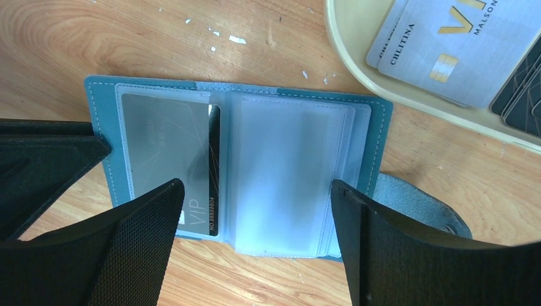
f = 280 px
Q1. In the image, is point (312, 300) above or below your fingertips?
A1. Below.

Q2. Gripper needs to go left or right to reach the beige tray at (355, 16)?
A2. right

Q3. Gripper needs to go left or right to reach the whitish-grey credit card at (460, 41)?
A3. right

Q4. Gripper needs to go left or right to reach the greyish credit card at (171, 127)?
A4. left

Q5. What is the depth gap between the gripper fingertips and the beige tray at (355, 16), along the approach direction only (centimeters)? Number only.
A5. 4.9

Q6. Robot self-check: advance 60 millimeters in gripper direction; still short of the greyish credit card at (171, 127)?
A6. No.

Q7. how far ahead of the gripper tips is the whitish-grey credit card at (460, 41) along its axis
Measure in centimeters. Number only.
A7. 3.2

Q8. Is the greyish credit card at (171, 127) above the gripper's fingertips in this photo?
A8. Yes.

